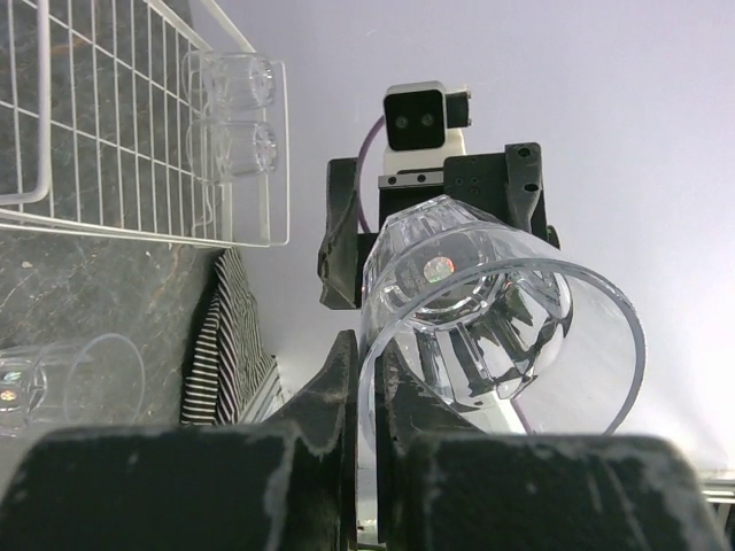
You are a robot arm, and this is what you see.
the spot at pixel <340, 53> camera depth: 688 millimetres
the spot at pixel <183, 44> depth (from camera): 563 millimetres
the spot at pixel <612, 163> rearward offset from the spot at pixel <170, 84>: 142 millimetres
distance from camera to the spot at pixel <434, 184>: 302 millimetres
the spot at pixel <384, 62> depth value: 685 millimetres
